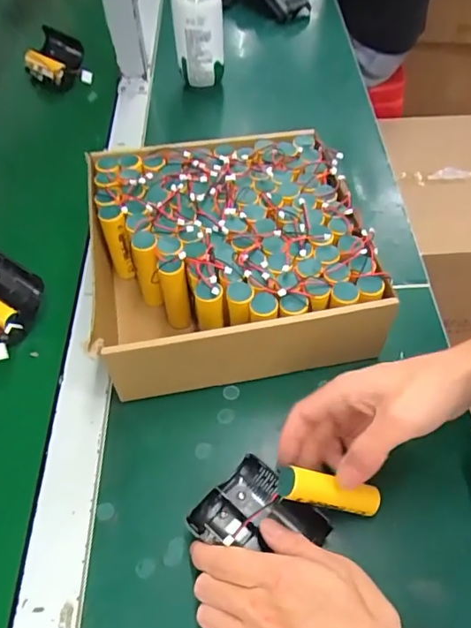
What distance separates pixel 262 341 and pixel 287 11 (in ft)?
2.42

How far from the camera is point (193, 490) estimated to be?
0.36 m

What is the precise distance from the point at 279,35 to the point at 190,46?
225mm

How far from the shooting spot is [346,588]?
0.839 feet

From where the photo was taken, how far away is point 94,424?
1.282 feet

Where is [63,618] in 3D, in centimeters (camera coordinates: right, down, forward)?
(-11.1, 19.7, 29.8)

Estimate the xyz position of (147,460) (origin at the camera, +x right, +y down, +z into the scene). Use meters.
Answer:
(-0.068, 0.115, 0.372)

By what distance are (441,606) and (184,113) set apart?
0.74 metres

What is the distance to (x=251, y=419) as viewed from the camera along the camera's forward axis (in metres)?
0.39

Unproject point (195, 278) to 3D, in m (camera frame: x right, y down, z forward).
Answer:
(-0.031, -0.025, 0.394)

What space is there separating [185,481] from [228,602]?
0.347 ft

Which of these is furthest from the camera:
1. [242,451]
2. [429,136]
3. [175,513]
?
[429,136]

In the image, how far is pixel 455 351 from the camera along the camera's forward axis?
1.036 ft

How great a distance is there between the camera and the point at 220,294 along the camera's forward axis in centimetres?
38.1

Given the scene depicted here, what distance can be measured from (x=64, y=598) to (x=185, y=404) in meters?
0.17

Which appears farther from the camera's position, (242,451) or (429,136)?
(429,136)

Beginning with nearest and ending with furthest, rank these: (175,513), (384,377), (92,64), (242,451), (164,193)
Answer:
(384,377) < (175,513) < (242,451) < (164,193) < (92,64)

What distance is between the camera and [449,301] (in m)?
1.03

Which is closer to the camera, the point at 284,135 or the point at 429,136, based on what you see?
the point at 284,135

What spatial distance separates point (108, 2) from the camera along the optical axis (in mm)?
703

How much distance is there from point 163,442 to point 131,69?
571 millimetres

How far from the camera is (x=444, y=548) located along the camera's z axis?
1.044ft

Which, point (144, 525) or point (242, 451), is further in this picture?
point (242, 451)
